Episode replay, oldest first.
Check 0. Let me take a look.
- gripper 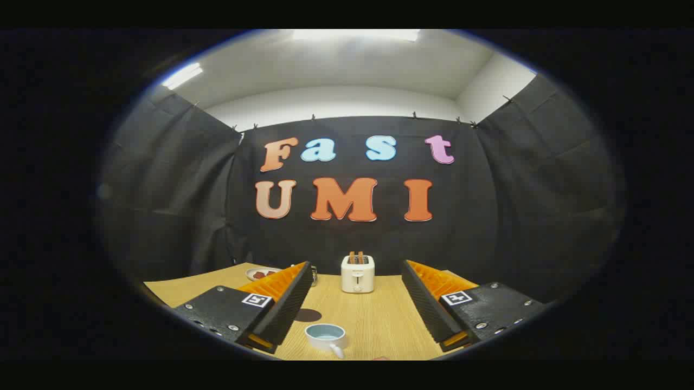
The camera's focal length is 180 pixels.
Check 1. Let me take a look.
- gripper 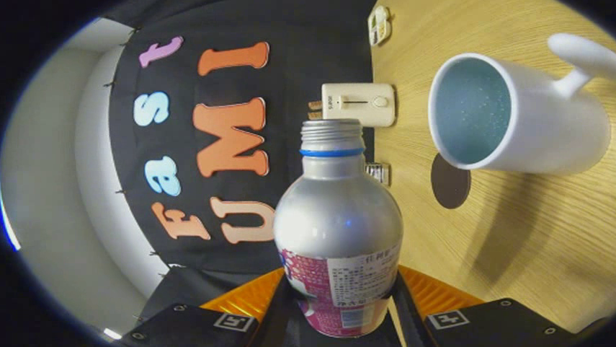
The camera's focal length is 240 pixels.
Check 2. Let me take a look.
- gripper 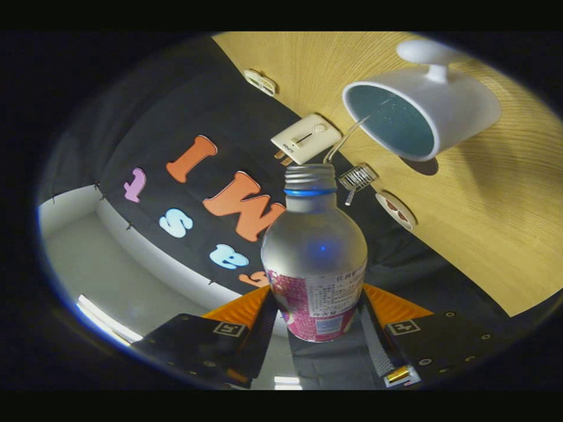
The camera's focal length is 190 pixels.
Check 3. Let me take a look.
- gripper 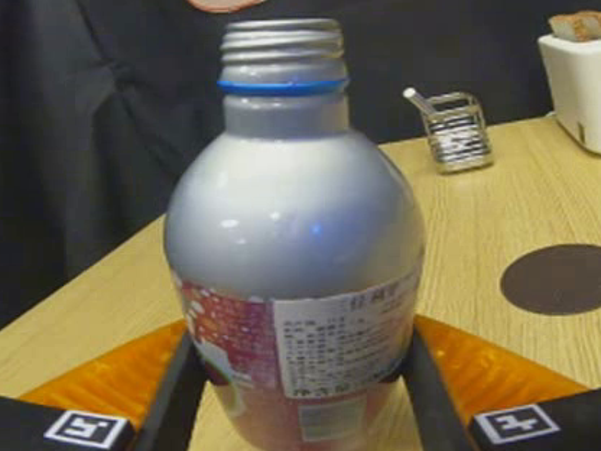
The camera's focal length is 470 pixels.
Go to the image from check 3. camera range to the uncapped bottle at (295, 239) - 0.098 metres
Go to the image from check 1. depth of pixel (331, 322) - 0.114 metres
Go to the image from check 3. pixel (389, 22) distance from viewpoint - 0.848 metres
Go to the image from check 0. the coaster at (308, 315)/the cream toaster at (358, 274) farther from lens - The cream toaster
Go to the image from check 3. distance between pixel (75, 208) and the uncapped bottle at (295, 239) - 1.125 metres
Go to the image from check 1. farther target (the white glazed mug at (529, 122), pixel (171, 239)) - Pixel (171, 239)
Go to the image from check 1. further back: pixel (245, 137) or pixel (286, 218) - Pixel (245, 137)
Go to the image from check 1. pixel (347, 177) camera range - 0.103 metres
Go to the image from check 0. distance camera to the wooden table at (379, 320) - 0.438 metres
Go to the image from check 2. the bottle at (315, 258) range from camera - 0.093 metres
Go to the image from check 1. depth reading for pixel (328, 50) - 0.753 metres
